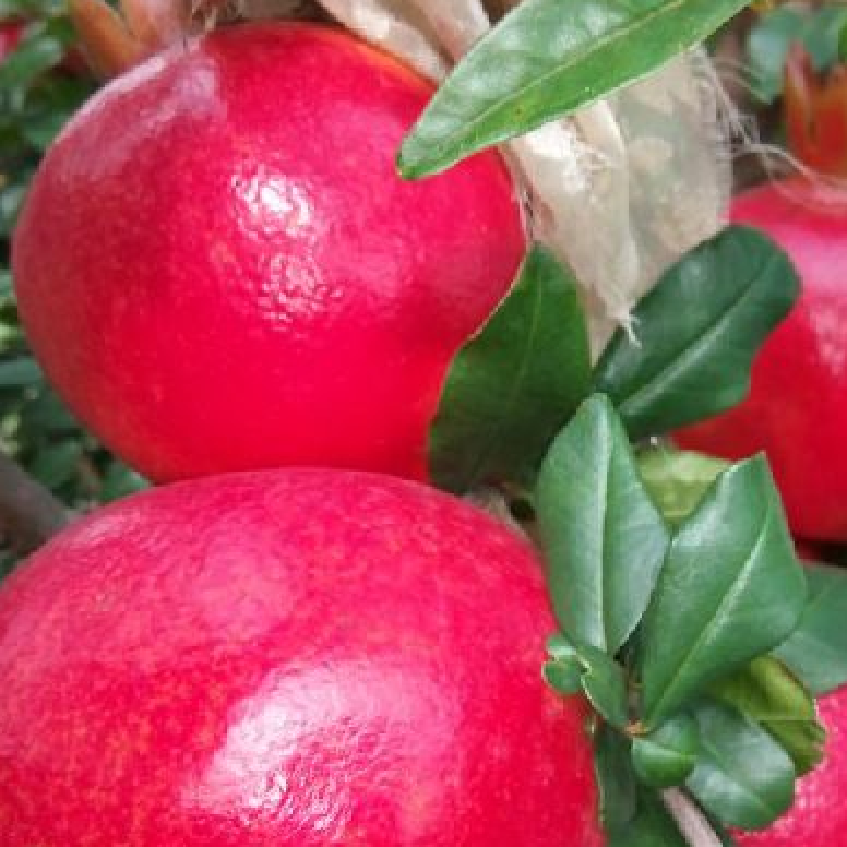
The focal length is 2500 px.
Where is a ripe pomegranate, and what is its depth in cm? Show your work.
Pixel: (258, 258)
Opposite edges: (14, 276), (525, 241)
Apparent span = sqrt((525 - 14)**2 + (276 - 241)**2) = 512 px
Physical span ~ 7.7 cm
Depth = focal length * physical span / apparent span = 2500 * 7.7 / 512 = 37.6 cm
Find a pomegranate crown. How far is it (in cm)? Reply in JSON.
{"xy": [843, 118], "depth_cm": 50.1}
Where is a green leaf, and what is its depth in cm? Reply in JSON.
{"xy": [579, 46], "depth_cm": 34.5}
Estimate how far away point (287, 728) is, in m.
0.333
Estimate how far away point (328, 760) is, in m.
0.333
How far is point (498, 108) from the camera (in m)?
0.337
